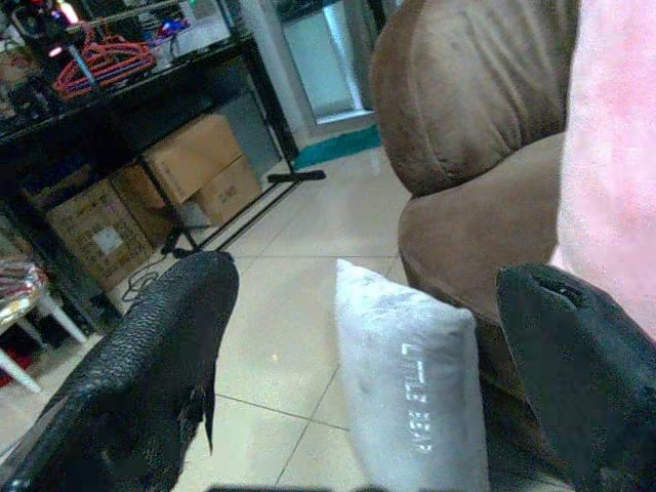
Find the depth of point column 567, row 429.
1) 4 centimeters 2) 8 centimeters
2
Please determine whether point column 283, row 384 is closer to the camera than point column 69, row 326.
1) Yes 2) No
1
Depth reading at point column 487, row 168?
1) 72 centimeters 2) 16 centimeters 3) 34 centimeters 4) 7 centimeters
1
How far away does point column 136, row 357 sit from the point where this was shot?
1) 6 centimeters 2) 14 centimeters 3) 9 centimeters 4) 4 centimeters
1
